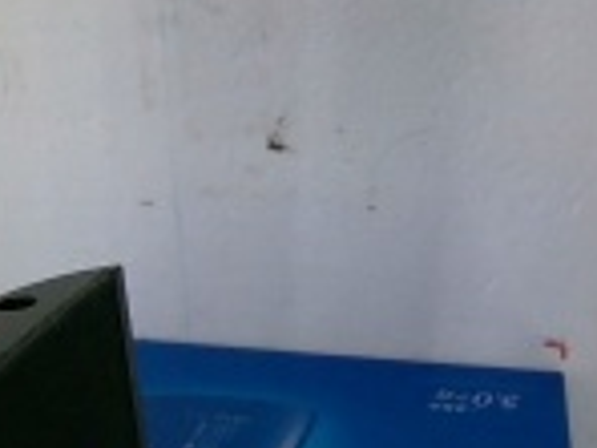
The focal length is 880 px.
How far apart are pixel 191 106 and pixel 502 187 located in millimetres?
120

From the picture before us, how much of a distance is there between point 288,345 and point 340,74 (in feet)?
0.371

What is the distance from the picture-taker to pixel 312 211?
0.347m

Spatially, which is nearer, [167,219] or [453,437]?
[453,437]

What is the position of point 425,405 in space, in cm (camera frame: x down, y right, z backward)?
(6.7, 4.7, -31.9)

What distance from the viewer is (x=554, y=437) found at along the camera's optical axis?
0.295 metres

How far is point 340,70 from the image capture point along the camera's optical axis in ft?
1.074

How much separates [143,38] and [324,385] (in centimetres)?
14.4

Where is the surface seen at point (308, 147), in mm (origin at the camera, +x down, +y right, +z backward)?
(-29, 5, -339)

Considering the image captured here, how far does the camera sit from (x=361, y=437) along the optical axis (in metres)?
0.301

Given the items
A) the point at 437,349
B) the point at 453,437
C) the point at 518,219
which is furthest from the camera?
the point at 437,349

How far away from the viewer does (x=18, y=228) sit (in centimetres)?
37.8

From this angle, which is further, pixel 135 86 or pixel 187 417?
pixel 135 86

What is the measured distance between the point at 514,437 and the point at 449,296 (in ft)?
0.223

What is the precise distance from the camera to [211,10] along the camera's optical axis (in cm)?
33.2

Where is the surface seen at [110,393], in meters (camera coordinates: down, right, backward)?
(0.018, -0.019, -0.097)

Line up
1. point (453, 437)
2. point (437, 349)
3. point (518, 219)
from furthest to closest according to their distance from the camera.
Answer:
point (437, 349), point (518, 219), point (453, 437)

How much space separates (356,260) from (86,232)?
108mm

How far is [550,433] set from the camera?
29.7 cm

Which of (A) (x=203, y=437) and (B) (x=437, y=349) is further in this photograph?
(B) (x=437, y=349)

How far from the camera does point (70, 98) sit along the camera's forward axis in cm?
35.6

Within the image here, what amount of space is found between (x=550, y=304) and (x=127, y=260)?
17.0 cm

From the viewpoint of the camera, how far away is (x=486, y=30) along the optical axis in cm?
31.1
